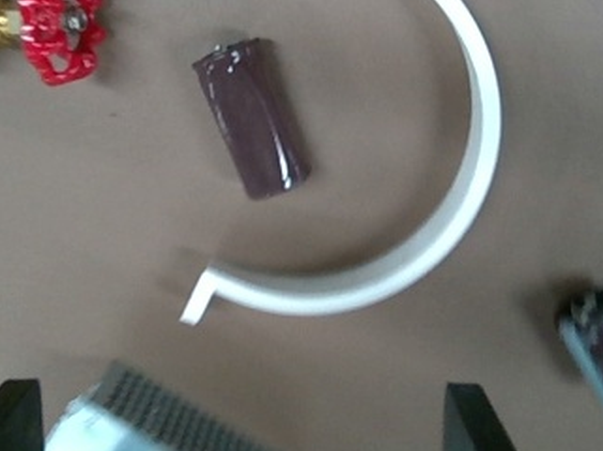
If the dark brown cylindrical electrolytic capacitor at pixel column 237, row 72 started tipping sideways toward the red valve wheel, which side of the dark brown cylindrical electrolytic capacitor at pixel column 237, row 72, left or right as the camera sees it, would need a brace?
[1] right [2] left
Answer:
2
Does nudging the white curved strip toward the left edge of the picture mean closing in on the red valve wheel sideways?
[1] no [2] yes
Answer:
2
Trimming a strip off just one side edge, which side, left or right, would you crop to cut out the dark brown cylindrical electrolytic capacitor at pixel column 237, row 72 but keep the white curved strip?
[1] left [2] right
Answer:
1
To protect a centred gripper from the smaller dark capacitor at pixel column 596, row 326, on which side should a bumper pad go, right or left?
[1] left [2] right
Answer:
2
